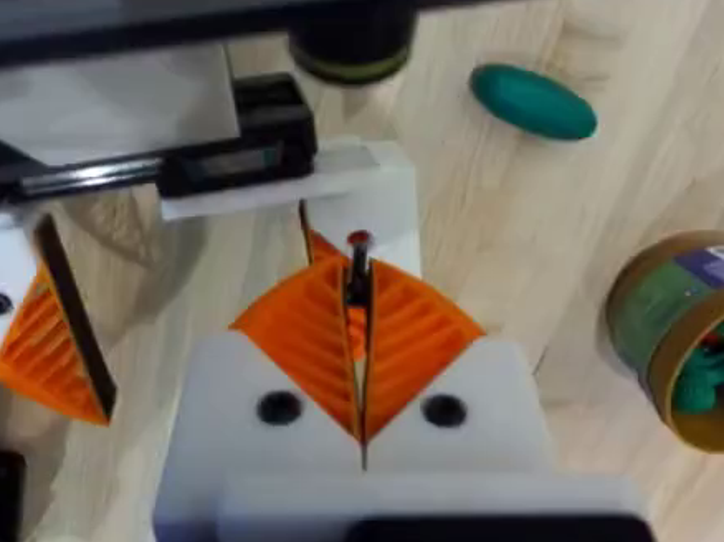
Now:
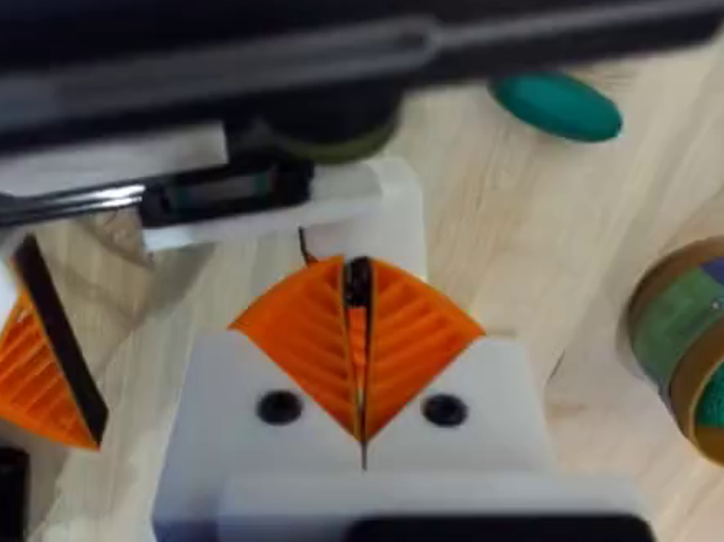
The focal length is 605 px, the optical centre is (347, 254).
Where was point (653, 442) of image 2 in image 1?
[635, 434]
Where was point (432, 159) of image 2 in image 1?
[418, 159]
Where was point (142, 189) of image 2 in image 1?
[160, 162]
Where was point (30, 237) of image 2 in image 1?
[49, 216]
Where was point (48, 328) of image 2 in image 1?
[65, 303]
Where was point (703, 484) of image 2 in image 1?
[686, 471]
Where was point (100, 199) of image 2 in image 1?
[119, 172]
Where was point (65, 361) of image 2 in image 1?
[79, 336]
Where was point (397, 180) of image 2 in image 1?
[392, 160]
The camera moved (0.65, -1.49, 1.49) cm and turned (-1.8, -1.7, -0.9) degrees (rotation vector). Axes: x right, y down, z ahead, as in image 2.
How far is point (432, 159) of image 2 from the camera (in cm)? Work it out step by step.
Match in image 1: (418, 159)
Lens distortion: small
Without the rotation = (418, 159) rotated by (1.8, 1.7, 0.9) degrees = (438, 140)
Shift in y = 140 - 159 = -19 px
Pixels from centre = 140 - 254 = -114 px
Depth = (focal length * move down - pixels from centre * move ahead) / shift = (605 * (-1.49) - (-114) * 1.49) / (-19) = (-901.45 - (-169.86)) / (-19) = -731.59 / (-19) = 38.5 cm
